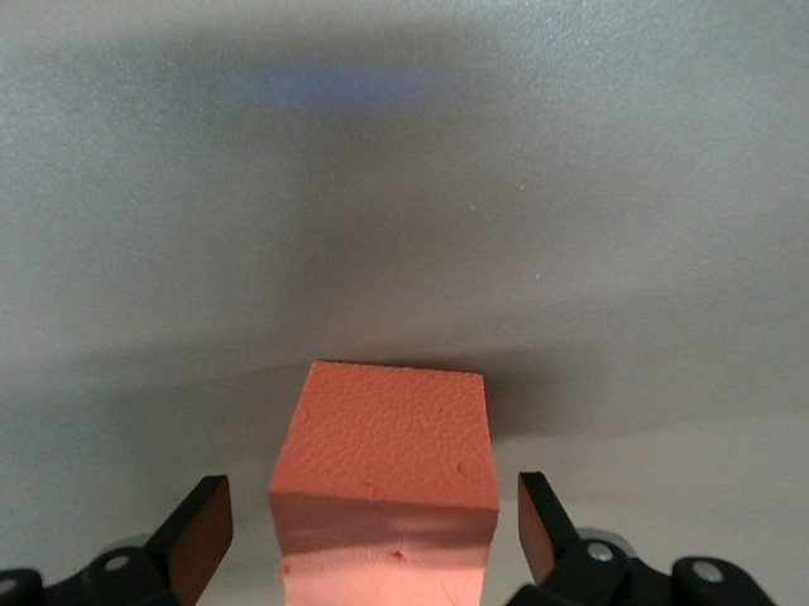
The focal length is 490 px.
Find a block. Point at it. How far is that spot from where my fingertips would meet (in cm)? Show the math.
Where the fingertips would meet: pixel (375, 482), depth ~ 16.4 cm
Block: pixel (383, 485), depth ~ 12.4 cm
Ahead = object depth - fingertip depth = 12.4 - 16.4 = -4.0 cm
Right of the fingertips ~ 0.5 cm
Down from the fingertips ~ -1.4 cm
Distance = sqrt(ahead**2 + right**2 + down**2) = sqrt((-4.0)**2 + 0.5**2 + (-1.4)**2) = 4.3 cm
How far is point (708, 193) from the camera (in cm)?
14.1
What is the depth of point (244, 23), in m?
0.13
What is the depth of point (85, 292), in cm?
16.6
